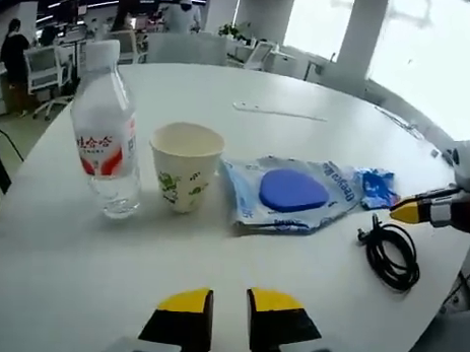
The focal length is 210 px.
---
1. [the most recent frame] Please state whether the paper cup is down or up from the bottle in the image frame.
down
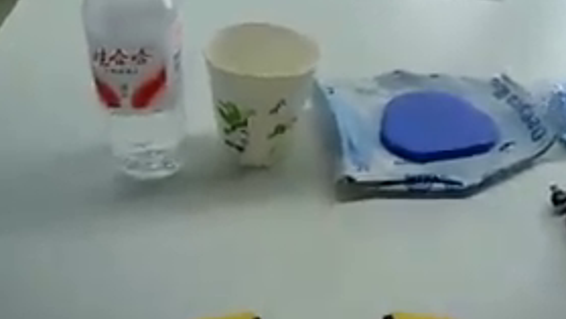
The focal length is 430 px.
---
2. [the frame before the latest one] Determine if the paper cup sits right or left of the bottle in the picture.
right
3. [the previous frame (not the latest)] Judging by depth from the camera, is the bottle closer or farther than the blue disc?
closer
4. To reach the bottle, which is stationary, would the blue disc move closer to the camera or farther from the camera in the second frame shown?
closer
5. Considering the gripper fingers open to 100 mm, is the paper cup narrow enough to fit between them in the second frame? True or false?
true
